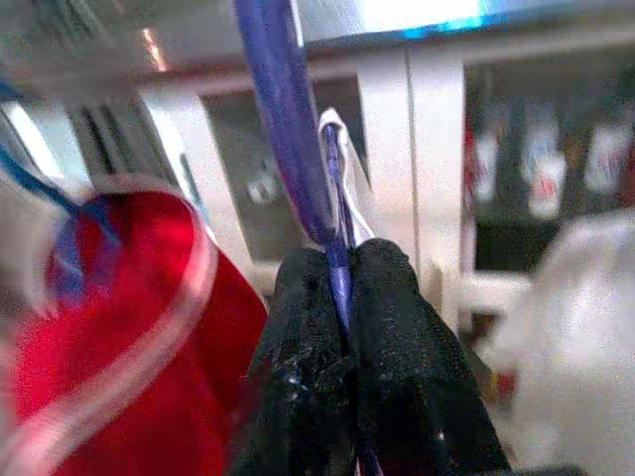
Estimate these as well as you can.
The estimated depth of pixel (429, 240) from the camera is 0.643 metres.
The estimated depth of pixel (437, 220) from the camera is 0.622 metres.
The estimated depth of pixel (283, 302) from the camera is 0.075 metres.
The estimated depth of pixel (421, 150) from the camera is 0.553 metres.
